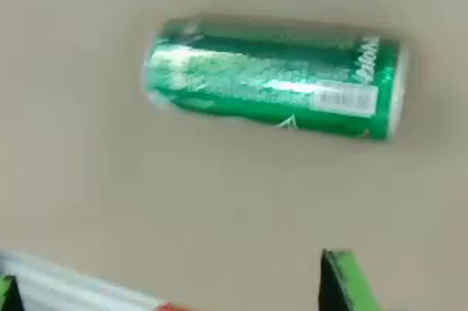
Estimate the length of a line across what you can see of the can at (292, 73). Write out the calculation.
Real size ~ 13.5 cm
Opposite edges: (147, 53), (404, 90)
Apparent size = sqrt((404 - 147)**2 + (90 - 53)**2) = 260 px
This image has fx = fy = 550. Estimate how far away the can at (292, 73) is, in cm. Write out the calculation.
Distance = focal length * real size / apparent size = 550 * 13.5 / 260 = 28.6 cm
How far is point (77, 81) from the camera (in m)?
0.383
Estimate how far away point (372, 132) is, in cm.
25.6
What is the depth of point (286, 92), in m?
0.267
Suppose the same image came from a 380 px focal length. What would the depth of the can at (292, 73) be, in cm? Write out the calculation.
Distance = focal length * real size / apparent size = 380 * 13.5 / 260 = 19.7 cm
